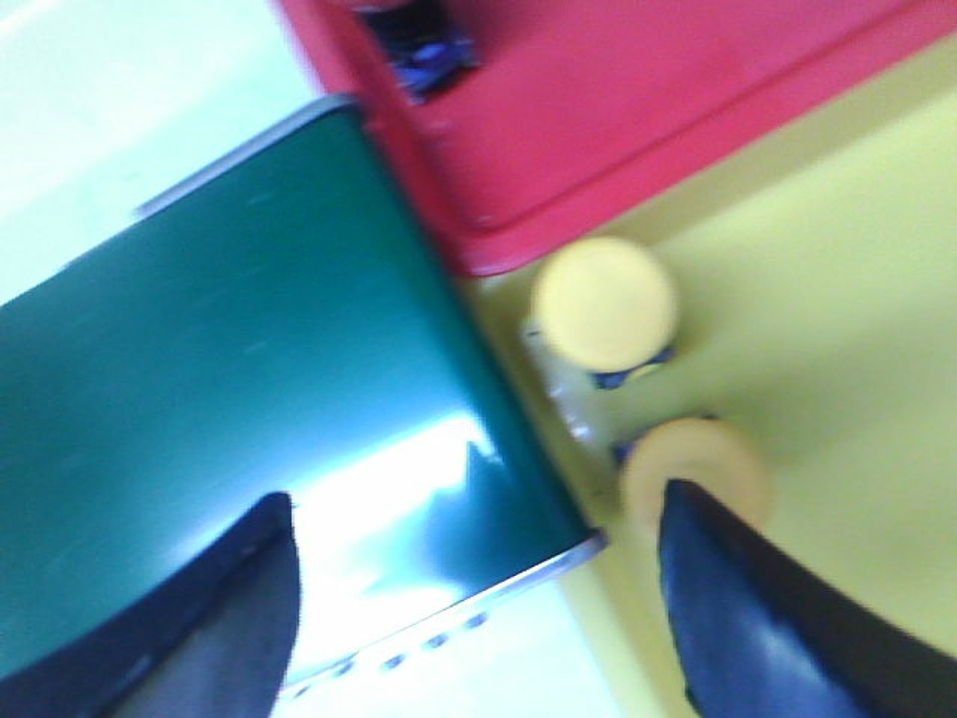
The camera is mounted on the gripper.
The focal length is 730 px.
How should I move, left or right, to get my gripper in line with the red tray at (595,103)?
Easy: right.
Across and up/down, how far is the yellow button at (603,295) from where the TCP is pointing? Measure in mm.
Roughly 32 mm right and 12 mm up.
For a student exercise: find the displacement, in the gripper frame, from the fingertips to the yellow tray at (809,250). Measure in mm.
117 mm right, 8 mm up and 165 mm forward in the hand's frame.
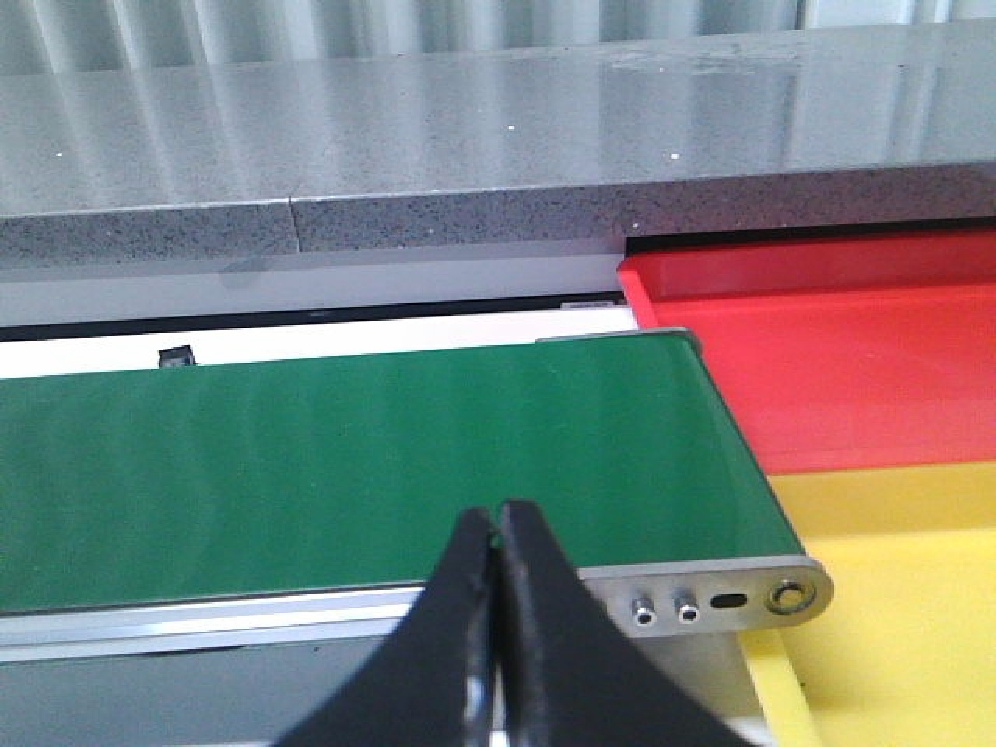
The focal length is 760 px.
How should I move, left or right, to get my gripper in line with the red tray at (848,346)?
Easy: right.
Across and up/down, how far is the yellow tray at (894,668) from where the TCP is pointing? Measure in mm.
Roughly 142 mm right and 135 mm down.
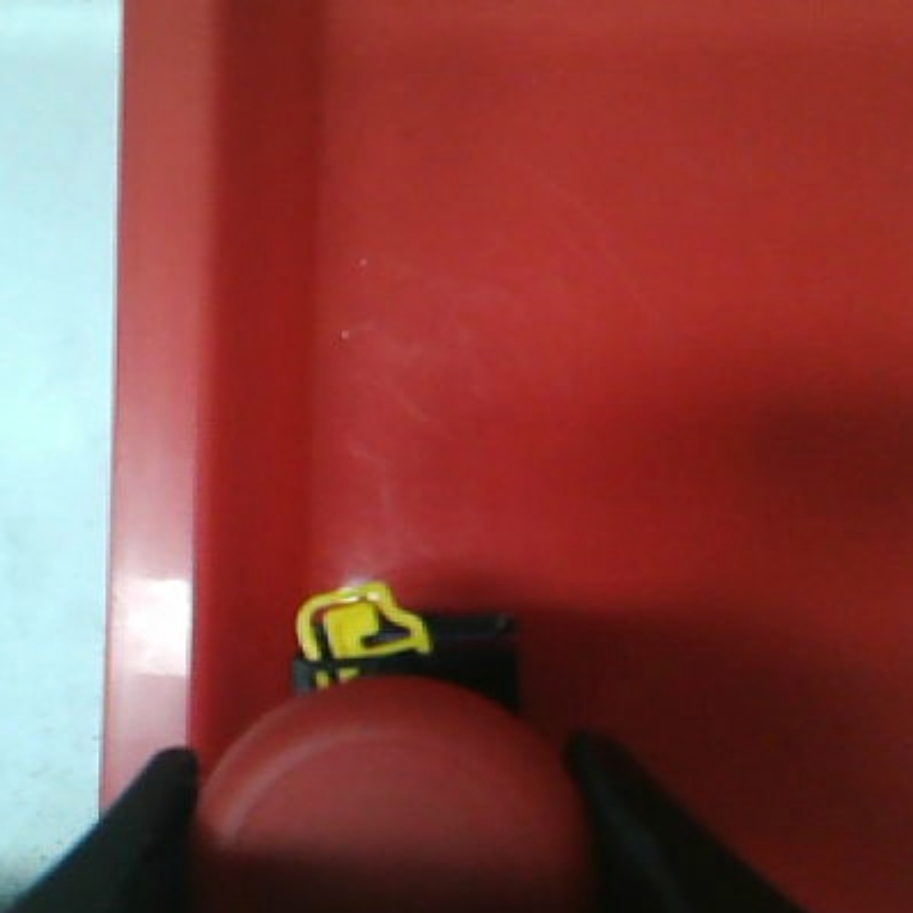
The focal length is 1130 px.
How should I move, left or right, to get my gripper in line with the red tray at (673,331)?
Easy: right.
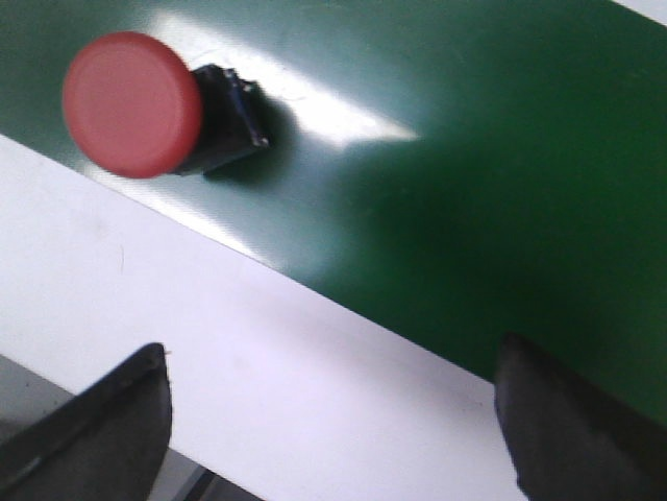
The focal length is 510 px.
How should I move, left or right, to get my gripper in line with the red button at (130,93)?
Easy: left.
